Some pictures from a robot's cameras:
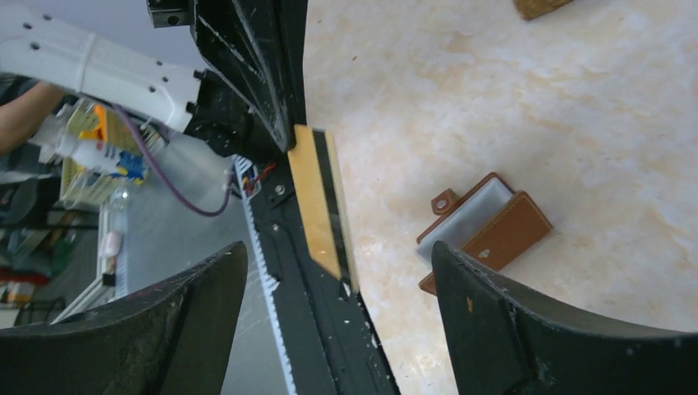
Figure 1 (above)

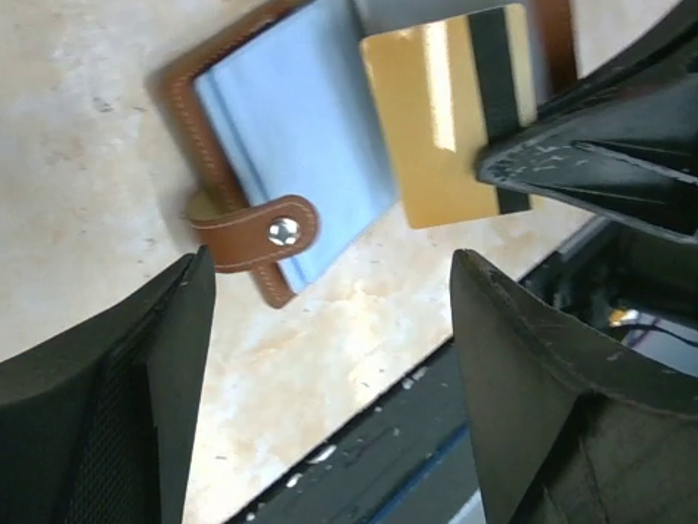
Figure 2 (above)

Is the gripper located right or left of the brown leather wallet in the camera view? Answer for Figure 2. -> Right
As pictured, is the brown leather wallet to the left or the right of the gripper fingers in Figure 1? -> Right
